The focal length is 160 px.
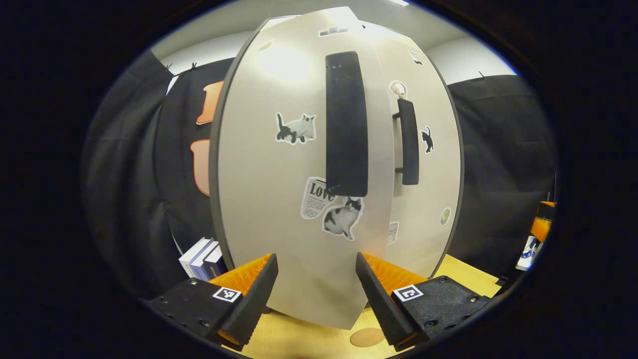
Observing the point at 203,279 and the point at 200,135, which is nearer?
the point at 203,279

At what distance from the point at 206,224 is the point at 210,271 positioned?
55.7 centimetres

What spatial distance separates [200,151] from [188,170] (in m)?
0.140

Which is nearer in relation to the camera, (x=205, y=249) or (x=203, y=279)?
(x=203, y=279)

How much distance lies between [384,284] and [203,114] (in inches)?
37.53

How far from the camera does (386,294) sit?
6.6cm

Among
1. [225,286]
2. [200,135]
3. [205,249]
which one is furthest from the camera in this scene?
[200,135]

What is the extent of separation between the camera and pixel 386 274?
0.094 meters

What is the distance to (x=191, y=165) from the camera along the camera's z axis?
625mm

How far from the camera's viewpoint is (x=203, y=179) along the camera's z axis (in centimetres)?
64.4

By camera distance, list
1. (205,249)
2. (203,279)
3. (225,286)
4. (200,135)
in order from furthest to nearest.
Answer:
(200,135), (205,249), (203,279), (225,286)

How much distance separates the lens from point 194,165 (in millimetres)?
627

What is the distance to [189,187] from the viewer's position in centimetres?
63.8

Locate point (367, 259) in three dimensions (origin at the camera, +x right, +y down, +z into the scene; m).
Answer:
(0.046, 0.082, 0.129)

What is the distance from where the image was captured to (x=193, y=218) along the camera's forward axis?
0.659m

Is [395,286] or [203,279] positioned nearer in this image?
[395,286]

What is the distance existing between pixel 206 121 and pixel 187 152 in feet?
0.683

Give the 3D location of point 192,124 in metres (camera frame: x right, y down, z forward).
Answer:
(-0.665, -0.343, 0.595)

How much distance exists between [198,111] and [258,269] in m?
0.916

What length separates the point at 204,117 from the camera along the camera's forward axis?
60.1cm

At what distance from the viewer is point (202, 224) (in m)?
0.670

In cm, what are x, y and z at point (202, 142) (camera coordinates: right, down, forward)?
(-57.8, -22.1, 61.7)

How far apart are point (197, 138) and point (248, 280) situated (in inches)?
32.90
